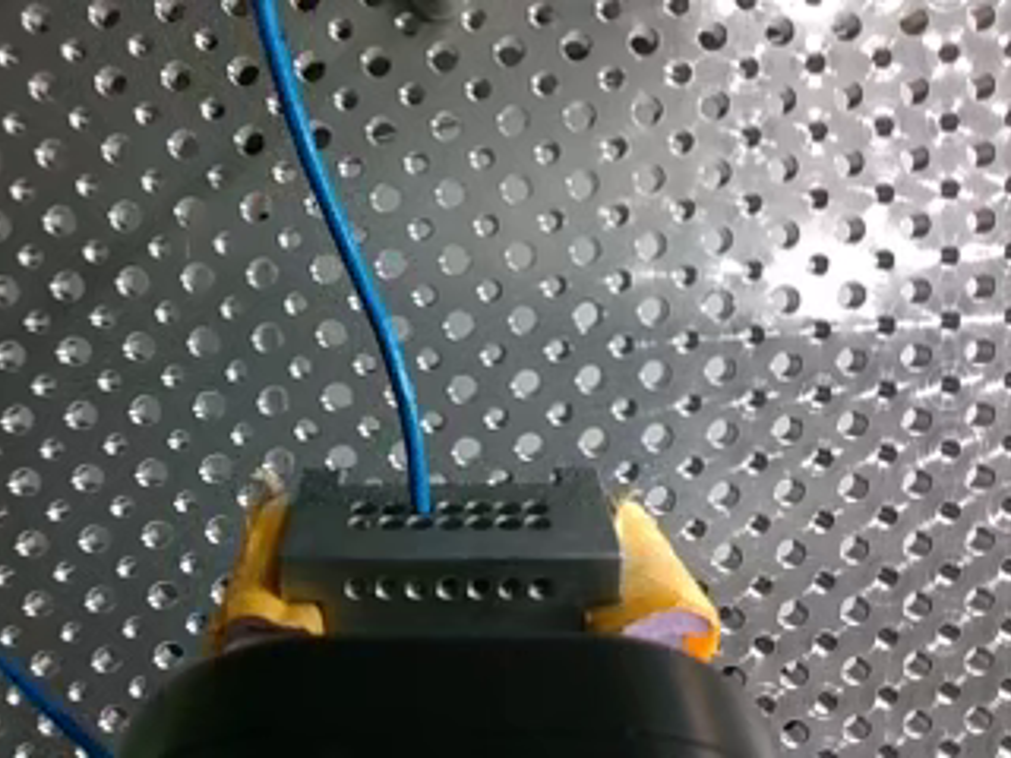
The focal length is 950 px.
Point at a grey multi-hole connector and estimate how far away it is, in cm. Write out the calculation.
Location: (500, 563)
Endpoints: (282, 552), (617, 552)
Size in pixels = 617 - 282 = 335 px
Real size ≈ 4.0 cm
Depth = focal length * real size / size in pixels = 950 * 4.0 / 335 = 11.3 cm
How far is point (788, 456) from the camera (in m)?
0.301
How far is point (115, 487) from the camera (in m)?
0.302
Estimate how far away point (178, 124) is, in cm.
28.8
